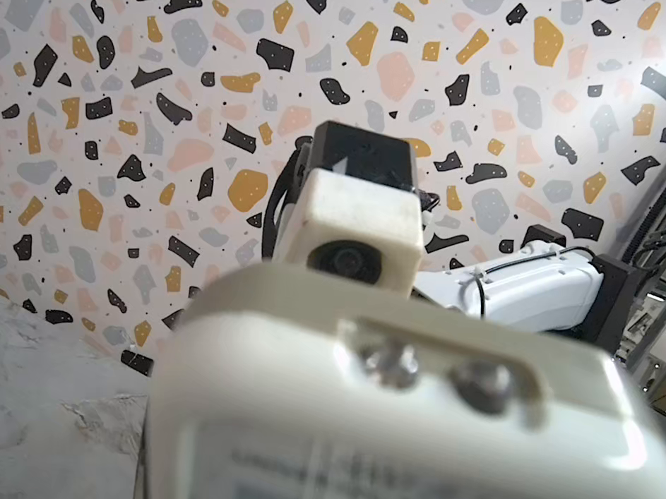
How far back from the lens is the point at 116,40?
69.9 cm
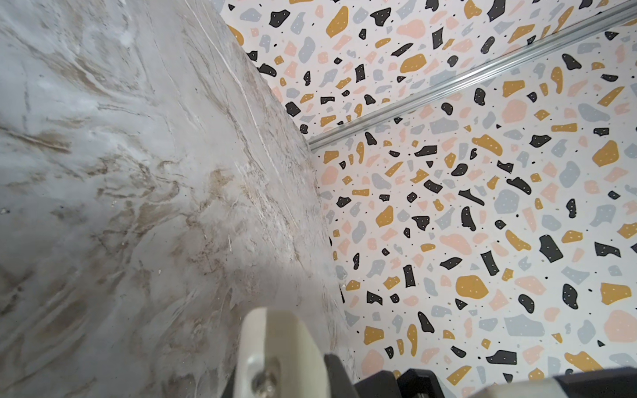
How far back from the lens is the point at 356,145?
93.3 cm
